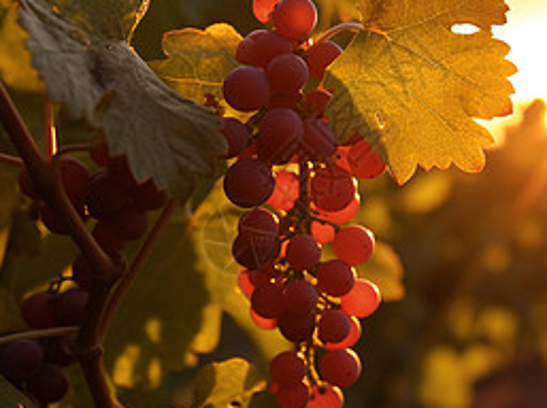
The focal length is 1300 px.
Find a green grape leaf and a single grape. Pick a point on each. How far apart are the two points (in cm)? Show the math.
Green grape leaf: at (113, 71), depth ~ 40.9 cm
Single grape: at (279, 134), depth ~ 42.8 cm
Difference across the image ~ 5.5 cm
Depth difference = 42.8 - 40.9 = 1.9 cm
Distance = sqrt(difference across the image**2 + depth difference**2) = sqrt(5.5**2 + 1.9**2) = 5.8 cm
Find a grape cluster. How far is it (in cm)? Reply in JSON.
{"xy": [296, 205], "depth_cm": 45.5}
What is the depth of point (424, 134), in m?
0.461
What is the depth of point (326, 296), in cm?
48.3
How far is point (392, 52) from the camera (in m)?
0.458
